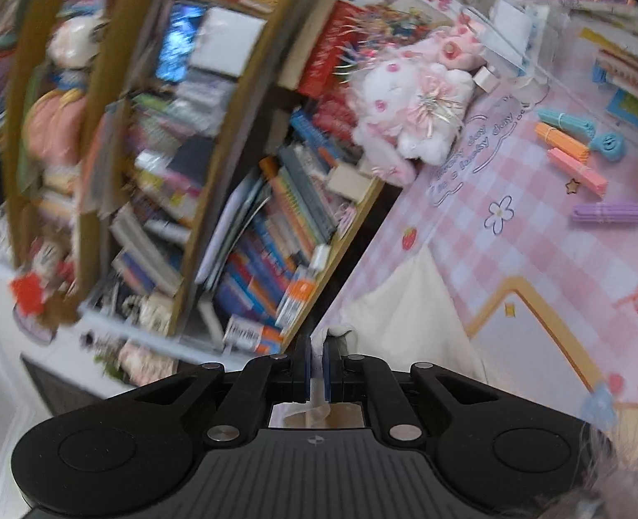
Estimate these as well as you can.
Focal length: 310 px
> Tell me the distance from the viewpoint to pixel (x=157, y=289). (in centimeters)
72.5 centimeters
> Tell me the distance from the viewpoint to the plush toy at (x=411, y=109). (in centimeters)
38.2 centimeters
> Tell me the distance from the viewpoint to pixel (x=315, y=222). (in centimeters)
65.9 centimeters
> Tell me the distance from the viewpoint to the table cover at (x=532, y=250). (in centimeters)
23.0 centimeters
> Tell me the distance from the viewpoint to pixel (x=336, y=132). (in centimeters)
54.2 centimeters
